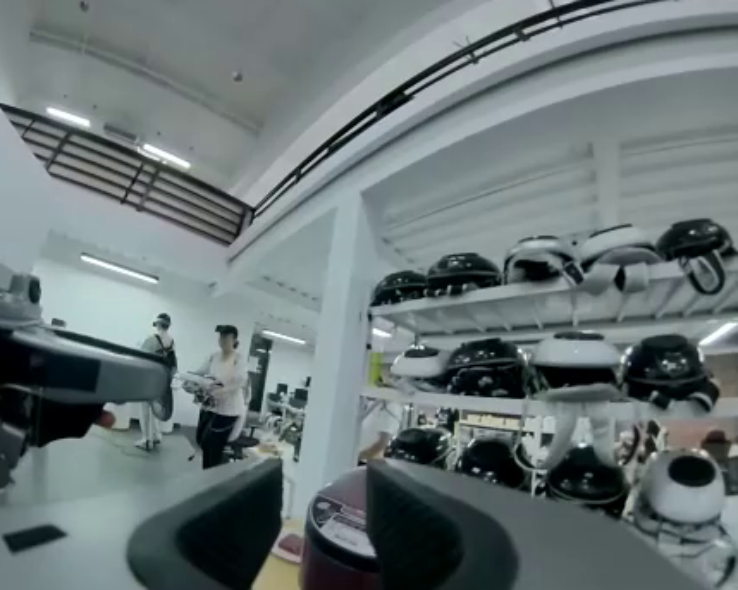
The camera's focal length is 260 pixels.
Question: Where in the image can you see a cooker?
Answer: (x=343, y=565)

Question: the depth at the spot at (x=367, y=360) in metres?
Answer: 1.35 m

